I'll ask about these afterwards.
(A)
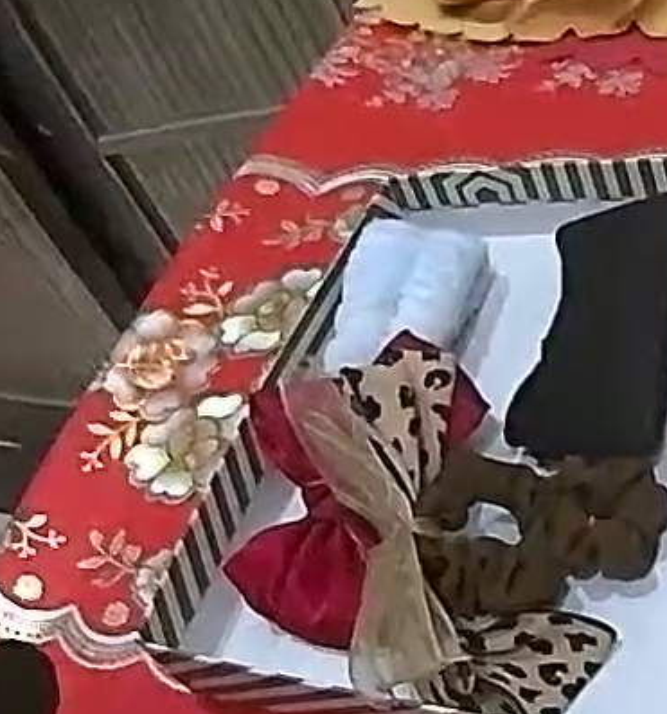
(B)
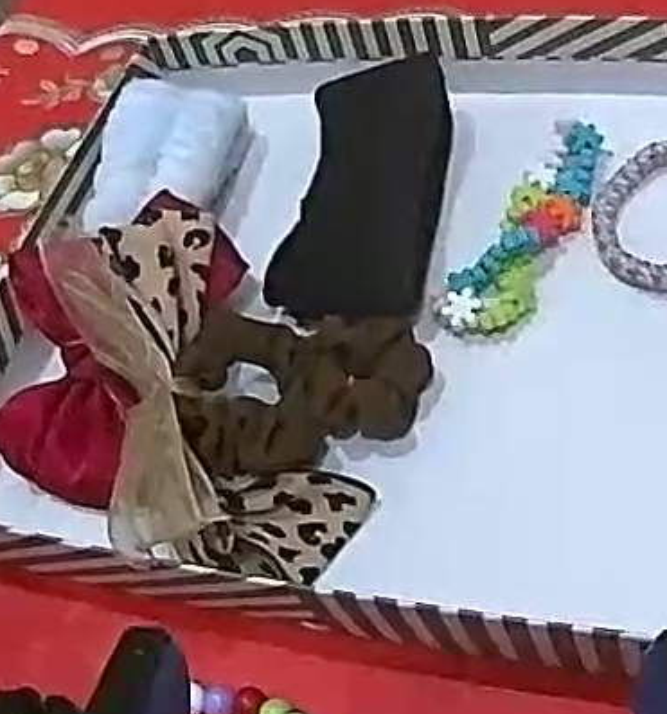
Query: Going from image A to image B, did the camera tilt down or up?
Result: Down.
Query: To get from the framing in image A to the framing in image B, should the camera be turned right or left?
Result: Right.
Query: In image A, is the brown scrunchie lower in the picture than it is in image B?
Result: Yes.
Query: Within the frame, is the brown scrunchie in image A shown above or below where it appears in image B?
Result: Below.
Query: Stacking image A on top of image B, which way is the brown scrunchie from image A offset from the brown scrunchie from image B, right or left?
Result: Right.
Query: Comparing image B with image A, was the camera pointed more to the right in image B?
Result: Yes.
